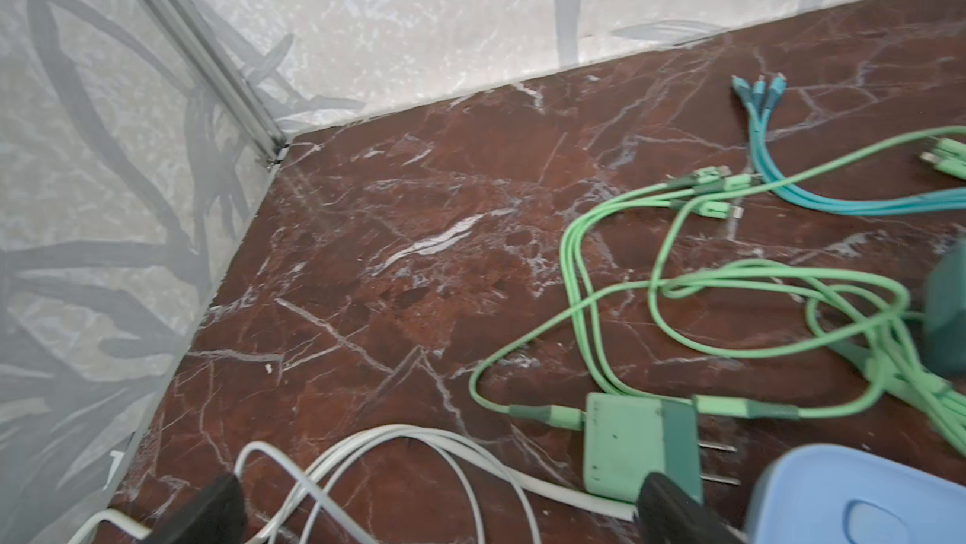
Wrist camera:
the mint-green plug at pixel <625, 451> lateral offset from jaws: Right: 8.4 centimeters.
the blue socket block at pixel <889, 531> depth along approach from fingertips: 2.0 centimeters.
pre-approach fingertip alignment for the blue socket block at pixel <889, 531>: Right: 15.4 centimeters; down: 4.7 centimeters.
the mint-green plug at pixel <625, 451> z-depth: 17.7 centimeters.
